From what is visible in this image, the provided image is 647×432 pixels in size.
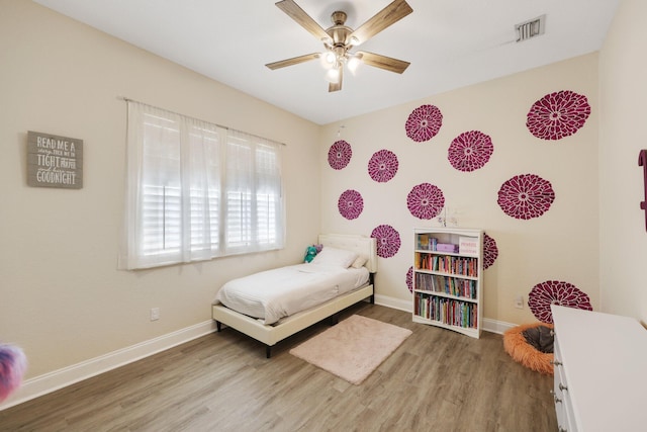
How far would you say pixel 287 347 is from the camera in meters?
2.54

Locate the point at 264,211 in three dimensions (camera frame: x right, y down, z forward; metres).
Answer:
(-0.79, -0.05, 3.43)

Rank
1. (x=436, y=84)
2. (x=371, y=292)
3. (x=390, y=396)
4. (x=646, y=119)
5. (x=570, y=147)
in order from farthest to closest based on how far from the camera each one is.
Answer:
(x=371, y=292), (x=436, y=84), (x=570, y=147), (x=390, y=396), (x=646, y=119)

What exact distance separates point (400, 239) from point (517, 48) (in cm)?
230

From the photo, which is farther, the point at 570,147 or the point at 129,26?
the point at 570,147

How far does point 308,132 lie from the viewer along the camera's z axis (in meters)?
4.18

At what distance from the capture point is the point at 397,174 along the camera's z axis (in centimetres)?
355

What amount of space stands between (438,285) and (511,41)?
2.46 meters

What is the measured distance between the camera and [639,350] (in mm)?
1172

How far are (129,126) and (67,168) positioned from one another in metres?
0.57

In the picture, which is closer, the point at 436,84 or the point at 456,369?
the point at 456,369

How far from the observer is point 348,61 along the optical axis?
6.95 ft

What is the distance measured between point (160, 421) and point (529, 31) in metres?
3.93

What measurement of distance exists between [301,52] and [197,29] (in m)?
0.88

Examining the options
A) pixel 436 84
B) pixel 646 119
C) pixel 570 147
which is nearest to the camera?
pixel 646 119

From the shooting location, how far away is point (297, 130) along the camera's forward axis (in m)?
3.97

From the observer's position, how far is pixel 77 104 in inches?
79.7

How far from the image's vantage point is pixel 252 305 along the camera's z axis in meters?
2.46

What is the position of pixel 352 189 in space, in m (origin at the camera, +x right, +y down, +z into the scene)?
(0.45, -0.41, 4.01)

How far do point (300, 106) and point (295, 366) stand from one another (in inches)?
125

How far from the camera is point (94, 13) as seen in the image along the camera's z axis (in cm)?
196

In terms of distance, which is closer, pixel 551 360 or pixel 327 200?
pixel 551 360

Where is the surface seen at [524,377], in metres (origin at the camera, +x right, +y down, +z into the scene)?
(1.60, 1.29, 2.04)
